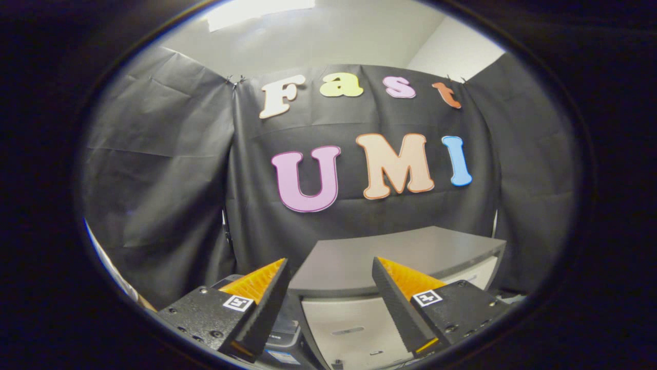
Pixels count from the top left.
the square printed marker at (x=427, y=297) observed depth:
6.2 cm.
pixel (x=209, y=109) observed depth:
58.1 cm.
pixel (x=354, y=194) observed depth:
66.2 cm.
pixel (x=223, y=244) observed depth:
61.5 cm.
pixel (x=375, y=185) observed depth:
64.6 cm.
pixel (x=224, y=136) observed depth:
64.7 cm.
